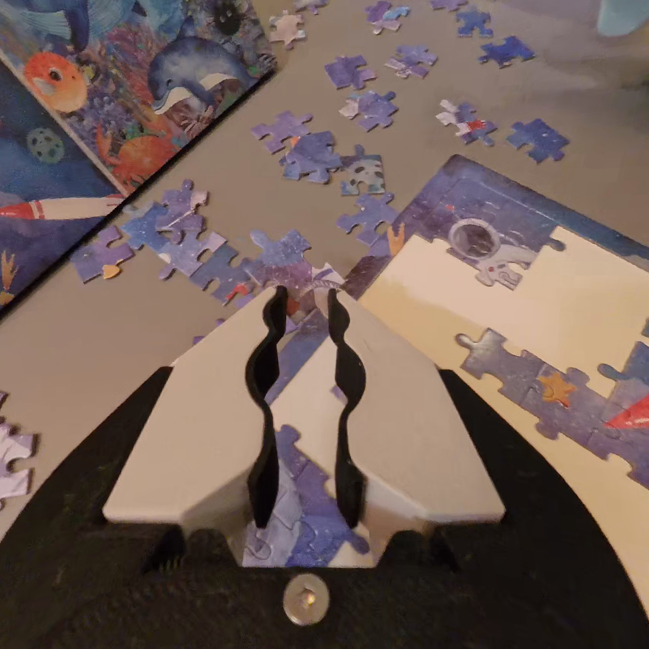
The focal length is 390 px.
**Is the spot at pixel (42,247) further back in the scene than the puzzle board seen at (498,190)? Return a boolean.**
False

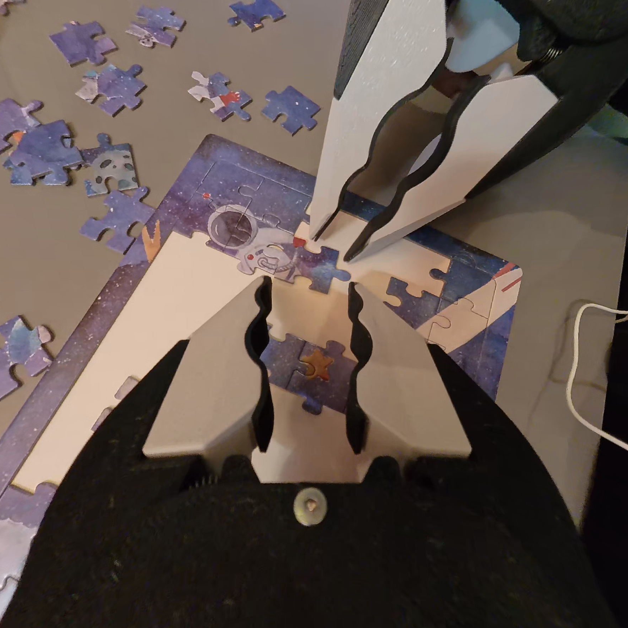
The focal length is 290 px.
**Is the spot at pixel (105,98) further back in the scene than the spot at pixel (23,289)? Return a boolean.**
True

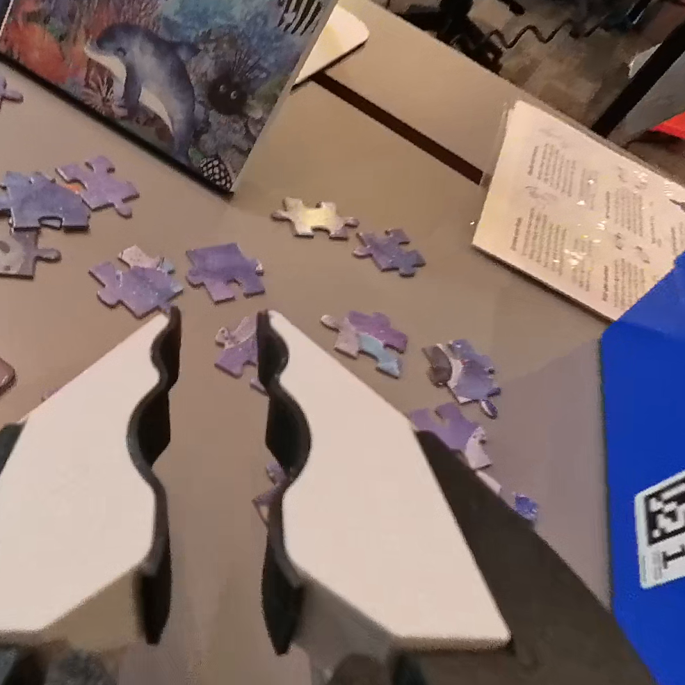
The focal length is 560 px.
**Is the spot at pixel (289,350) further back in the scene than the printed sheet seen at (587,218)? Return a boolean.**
False

